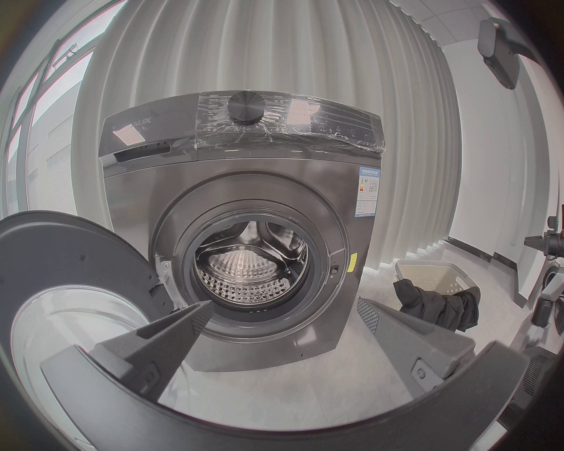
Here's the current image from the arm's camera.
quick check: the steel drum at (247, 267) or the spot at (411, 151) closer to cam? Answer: The steel drum at (247, 267).
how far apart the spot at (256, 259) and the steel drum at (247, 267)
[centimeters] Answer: About 5.1 cm.
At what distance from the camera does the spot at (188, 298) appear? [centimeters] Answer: About 29.6 cm.
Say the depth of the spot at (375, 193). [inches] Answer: About 12.3 in.
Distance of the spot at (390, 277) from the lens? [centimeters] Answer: About 97.5 cm.
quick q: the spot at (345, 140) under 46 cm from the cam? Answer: Yes.
